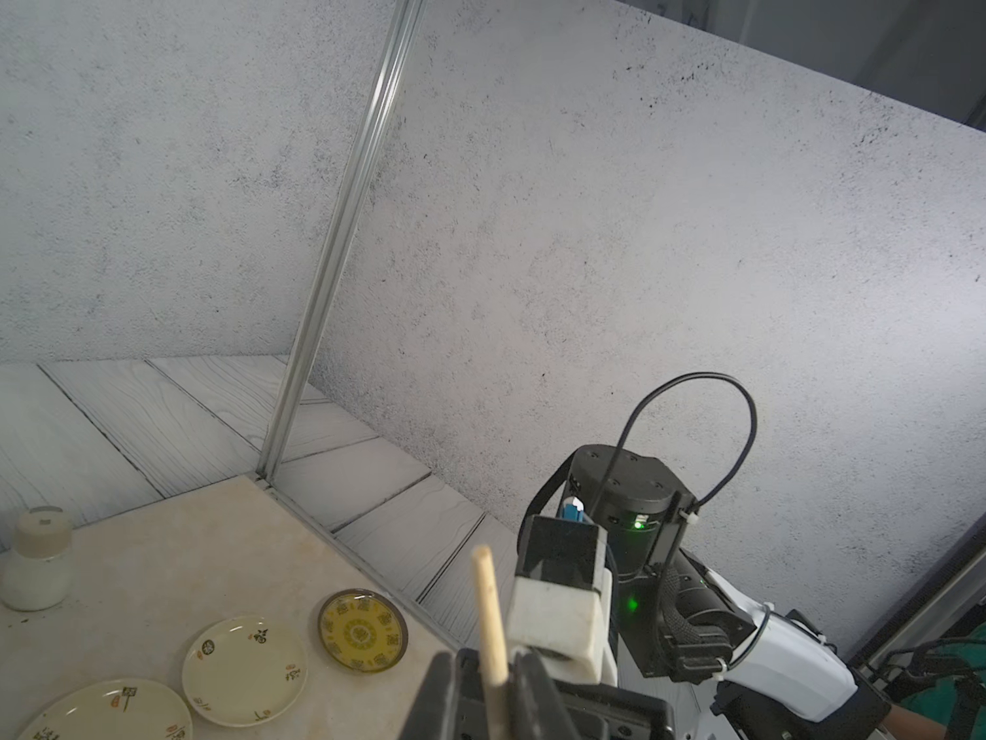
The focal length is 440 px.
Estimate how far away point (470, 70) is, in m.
0.68
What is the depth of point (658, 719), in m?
0.18
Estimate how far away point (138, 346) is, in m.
0.62
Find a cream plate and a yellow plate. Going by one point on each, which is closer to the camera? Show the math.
Cream plate: at (115, 732), depth: about 46.7 cm
Yellow plate: at (364, 636), depth: about 70.1 cm
Depths: 46.7 < 70.1
Answer: cream plate
